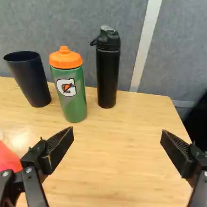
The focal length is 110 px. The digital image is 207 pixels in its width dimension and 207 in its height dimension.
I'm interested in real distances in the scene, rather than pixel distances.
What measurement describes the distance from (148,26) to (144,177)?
46.3cm

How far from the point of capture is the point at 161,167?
10.69 inches

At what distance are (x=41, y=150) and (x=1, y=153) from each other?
0.152m

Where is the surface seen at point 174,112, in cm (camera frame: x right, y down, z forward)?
(29.0, 3.6, 42.8)

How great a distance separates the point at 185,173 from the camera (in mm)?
106

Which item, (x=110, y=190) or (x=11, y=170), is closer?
(x=11, y=170)

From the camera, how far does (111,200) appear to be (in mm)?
227

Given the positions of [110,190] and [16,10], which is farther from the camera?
[16,10]

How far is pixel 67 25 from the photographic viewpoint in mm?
423

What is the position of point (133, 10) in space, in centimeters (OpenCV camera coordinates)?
(9.8, -30.2, 36.0)

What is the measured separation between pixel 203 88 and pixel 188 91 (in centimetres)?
6.4

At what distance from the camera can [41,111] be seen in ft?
1.369

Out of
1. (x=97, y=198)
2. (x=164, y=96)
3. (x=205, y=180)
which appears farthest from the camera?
(x=164, y=96)

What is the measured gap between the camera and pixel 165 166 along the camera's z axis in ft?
0.895

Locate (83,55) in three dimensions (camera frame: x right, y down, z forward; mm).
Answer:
(-81, -200, 481)

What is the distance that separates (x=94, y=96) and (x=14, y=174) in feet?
1.297

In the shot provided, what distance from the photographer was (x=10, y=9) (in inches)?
16.47

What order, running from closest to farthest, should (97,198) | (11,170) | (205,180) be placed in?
1. (205,180)
2. (11,170)
3. (97,198)

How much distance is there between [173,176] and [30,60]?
0.478 meters

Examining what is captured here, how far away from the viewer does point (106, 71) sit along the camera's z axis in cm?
33.6

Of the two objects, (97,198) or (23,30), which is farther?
(23,30)

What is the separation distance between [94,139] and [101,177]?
103 millimetres

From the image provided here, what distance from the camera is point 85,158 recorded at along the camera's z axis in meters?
0.295
